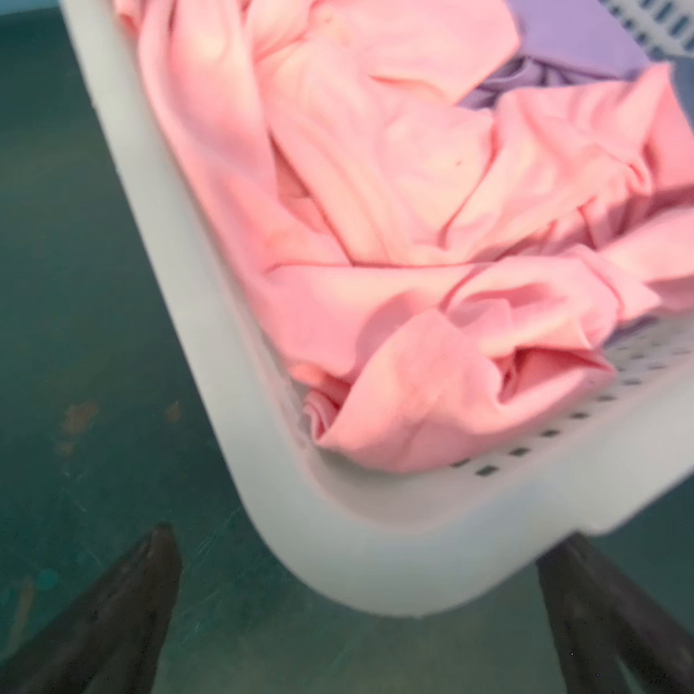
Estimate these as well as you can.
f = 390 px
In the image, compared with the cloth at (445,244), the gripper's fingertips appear lower.
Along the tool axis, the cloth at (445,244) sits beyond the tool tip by 93 millimeters.
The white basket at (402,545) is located 18 millimeters from the end effector's fingertips.
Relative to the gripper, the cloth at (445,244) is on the right.
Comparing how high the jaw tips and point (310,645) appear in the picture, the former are higher.
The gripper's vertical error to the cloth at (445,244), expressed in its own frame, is 45 millimeters up.
